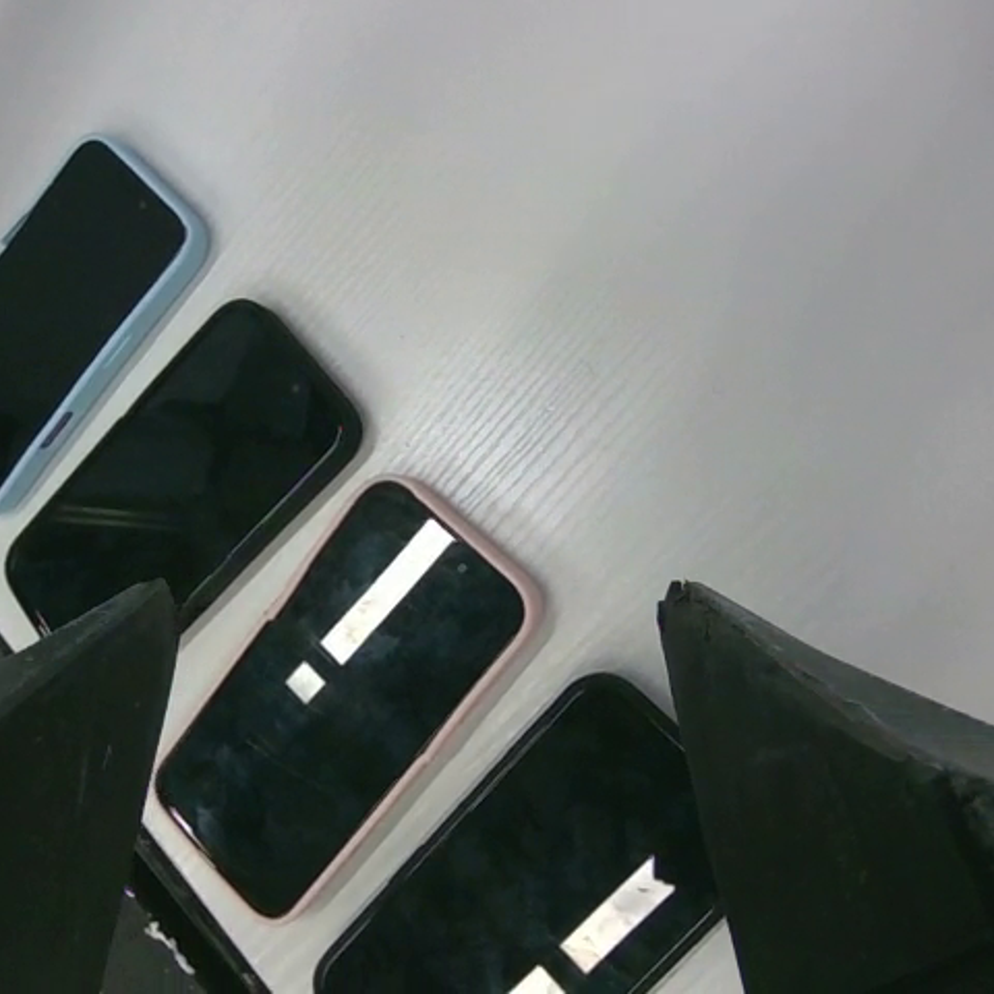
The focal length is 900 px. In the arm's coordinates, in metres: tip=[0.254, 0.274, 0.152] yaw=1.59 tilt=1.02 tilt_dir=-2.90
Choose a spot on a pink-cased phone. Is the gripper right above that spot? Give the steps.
Pink-cased phone: pixel (415, 487)
Where the gripper would land: (571, 591)
Error right in the picture ≈ -0.050 m
Error up in the picture ≈ 0.035 m
Picture right, in the arm's axes = (cos(yaw), sin(yaw)) = (cos(1.59), sin(1.59)) = (-0.019, 1.000)
Picture up, in the arm's axes = (-sin(yaw), cos(yaw)) = (-1.000, -0.019)
Move = error right × picture right + error up × picture up = -0.050 × (-0.019, 1.000) + 0.035 × (-1.000, -0.019) = (-0.034, -0.051) m
Goal = tip + move = (0.254, 0.274) + (-0.034, -0.051) = (0.220, 0.223) m
Length of the move = √((-0.034)² + (-0.051)²) = 0.061 m
Lined up (within 0.02 m)? 0.061 ≥ 0.02, so no
